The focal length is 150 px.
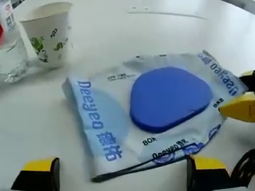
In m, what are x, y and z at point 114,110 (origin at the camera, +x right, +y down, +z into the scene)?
(-0.013, 0.015, 0.149)

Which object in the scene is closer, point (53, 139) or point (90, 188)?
point (90, 188)

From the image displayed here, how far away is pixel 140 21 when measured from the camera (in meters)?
0.316

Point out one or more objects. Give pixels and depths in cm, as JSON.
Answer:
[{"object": "red-and-white label", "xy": [1, 40], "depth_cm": 12.2}]

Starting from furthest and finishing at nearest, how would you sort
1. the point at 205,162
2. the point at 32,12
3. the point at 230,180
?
the point at 32,12 → the point at 205,162 → the point at 230,180

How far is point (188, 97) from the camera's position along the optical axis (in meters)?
0.162

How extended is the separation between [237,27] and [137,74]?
56.8 cm

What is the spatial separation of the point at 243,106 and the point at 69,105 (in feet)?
0.595

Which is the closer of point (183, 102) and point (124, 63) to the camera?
point (183, 102)

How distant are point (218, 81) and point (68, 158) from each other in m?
0.207

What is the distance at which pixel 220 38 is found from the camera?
0.312m

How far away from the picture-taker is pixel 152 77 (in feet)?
0.576

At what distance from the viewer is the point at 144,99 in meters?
0.155

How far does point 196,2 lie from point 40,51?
72.1 centimetres

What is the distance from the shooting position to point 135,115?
0.470 ft

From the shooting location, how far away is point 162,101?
0.509 ft

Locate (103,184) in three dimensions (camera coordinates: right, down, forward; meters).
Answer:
(-0.019, 0.075, 0.109)

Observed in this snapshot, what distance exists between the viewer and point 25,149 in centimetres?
11.9
